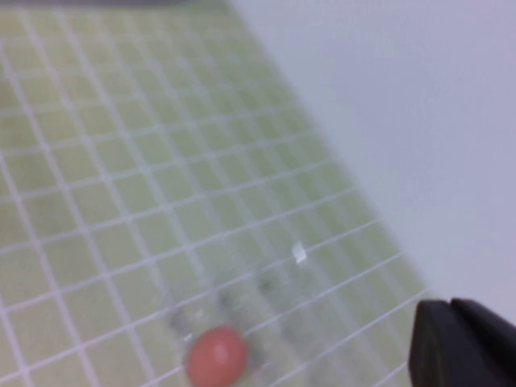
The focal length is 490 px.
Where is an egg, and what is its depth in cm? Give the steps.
Position in the image: (216, 356)
Opposite edges: (185, 355), (247, 355)
Size in pixels = 247 - 185 = 62 px
True size ~ 5.7 cm
Distance = focal length * true size / size in pixels = 490 * 5.7 / 62 = 45.0 cm
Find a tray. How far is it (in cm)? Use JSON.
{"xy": [266, 282], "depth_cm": 49.4}
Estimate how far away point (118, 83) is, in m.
0.56
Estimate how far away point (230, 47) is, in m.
0.67
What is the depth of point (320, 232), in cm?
56.4
